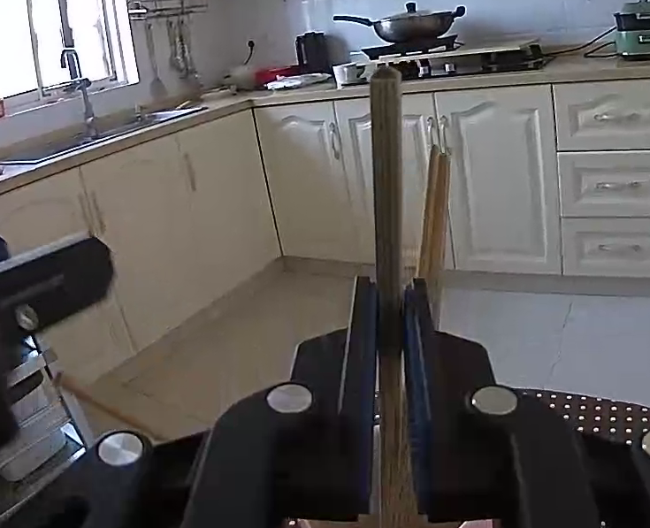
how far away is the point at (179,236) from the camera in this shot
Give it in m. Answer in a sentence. In this image, the depth of the point at (179,236) is roughly 1.888 metres.
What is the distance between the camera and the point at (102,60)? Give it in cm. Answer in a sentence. Looking through the camera, the point at (102,60) is about 220.3 centimetres away.
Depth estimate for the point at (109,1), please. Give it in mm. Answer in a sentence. The range from the camera to the point at (109,1) is 2132 millimetres.
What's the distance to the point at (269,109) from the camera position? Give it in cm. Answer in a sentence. Measured from the camera, the point at (269,109) is 209.5 centimetres away.
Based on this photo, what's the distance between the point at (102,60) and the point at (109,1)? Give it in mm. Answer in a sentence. A string stretched from the point at (102,60) to the point at (109,1) would measure 273 millimetres.
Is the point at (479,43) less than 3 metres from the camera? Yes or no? yes
